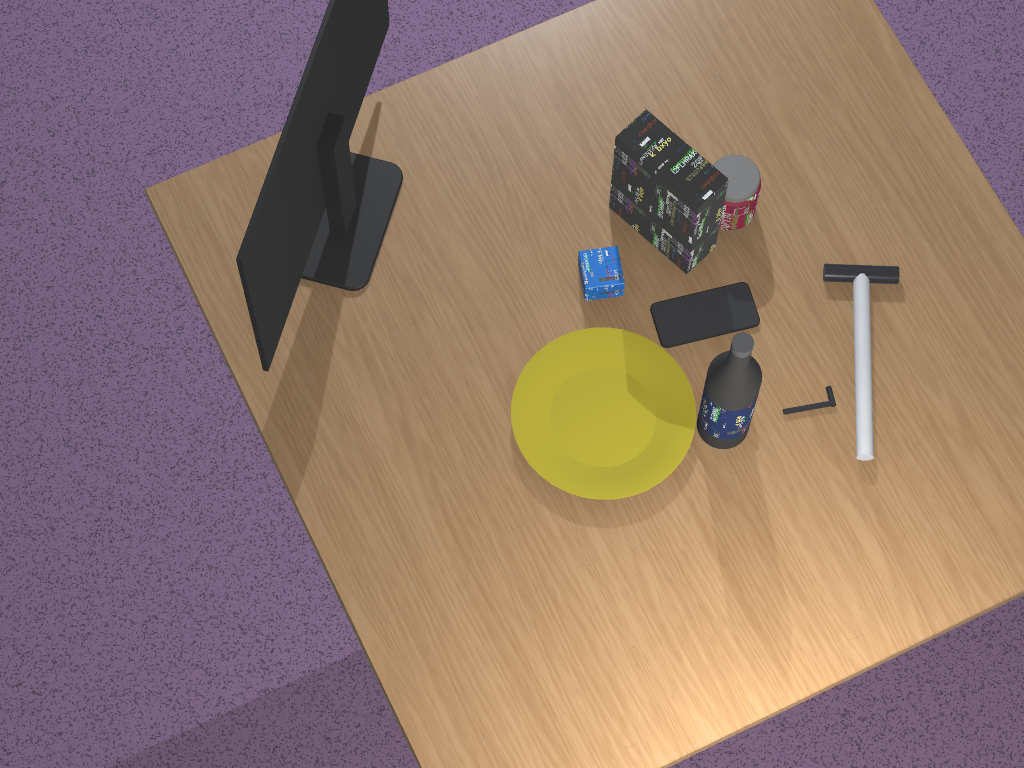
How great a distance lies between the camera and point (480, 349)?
11.179ft

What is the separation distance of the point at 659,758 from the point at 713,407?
0.490 metres

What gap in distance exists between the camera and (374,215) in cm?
347.9

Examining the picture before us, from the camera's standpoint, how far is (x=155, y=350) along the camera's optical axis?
4.204m

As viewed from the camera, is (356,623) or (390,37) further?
(390,37)

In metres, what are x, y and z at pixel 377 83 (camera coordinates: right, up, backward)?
(-0.257, 0.574, -4.418)

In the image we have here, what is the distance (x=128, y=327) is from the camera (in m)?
4.221

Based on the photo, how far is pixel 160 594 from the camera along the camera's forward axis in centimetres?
402.8

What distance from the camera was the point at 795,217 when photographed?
3493mm

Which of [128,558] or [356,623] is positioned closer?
[356,623]

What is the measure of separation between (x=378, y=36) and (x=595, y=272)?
1.583 feet

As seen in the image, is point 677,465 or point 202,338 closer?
point 677,465

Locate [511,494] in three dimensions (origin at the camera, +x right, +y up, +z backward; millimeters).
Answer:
(-1, -159, -3321)

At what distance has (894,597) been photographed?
3.265 meters

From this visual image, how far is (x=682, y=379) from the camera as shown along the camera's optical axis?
3368mm

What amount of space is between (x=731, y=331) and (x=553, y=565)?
0.447 m

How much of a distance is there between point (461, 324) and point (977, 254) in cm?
78.2
